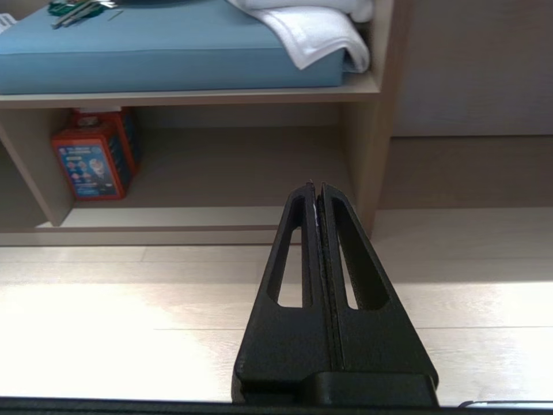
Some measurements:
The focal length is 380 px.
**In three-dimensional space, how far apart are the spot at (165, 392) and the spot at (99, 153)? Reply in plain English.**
Straight-line distance, the spot at (165, 392) to the spot at (99, 153): 59.6 cm.

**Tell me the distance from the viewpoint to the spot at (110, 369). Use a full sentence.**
The camera depth at the spot at (110, 369) is 76.5 cm.

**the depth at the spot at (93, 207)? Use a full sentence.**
Measured from the camera, the spot at (93, 207) is 102.9 cm away.

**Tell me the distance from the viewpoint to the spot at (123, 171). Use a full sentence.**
From the viewpoint of this photo, the spot at (123, 171) is 104.8 cm away.

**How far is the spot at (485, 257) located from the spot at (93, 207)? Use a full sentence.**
The distance from the spot at (485, 257) to the spot at (93, 207) is 104.9 cm.

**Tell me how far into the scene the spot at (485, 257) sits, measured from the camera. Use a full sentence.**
The estimated depth of the spot at (485, 257) from the camera is 94.4 cm.

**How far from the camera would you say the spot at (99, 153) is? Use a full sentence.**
The spot at (99, 153) has a depth from the camera of 95.6 cm.

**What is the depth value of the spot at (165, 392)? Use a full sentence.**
From the look of it, the spot at (165, 392) is 71.7 cm from the camera.

